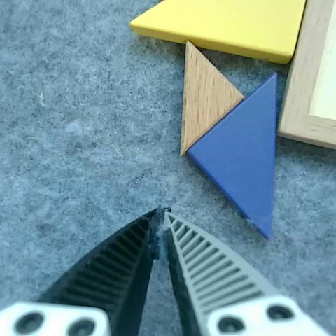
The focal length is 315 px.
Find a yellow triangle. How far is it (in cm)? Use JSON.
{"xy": [236, 24], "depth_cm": 12.8}
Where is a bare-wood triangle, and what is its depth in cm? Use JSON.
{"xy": [204, 94], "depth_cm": 12.7}
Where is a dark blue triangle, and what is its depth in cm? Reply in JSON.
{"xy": [243, 150], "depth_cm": 12.4}
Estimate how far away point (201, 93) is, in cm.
12.7
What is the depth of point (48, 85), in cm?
14.2
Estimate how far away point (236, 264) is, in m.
0.09
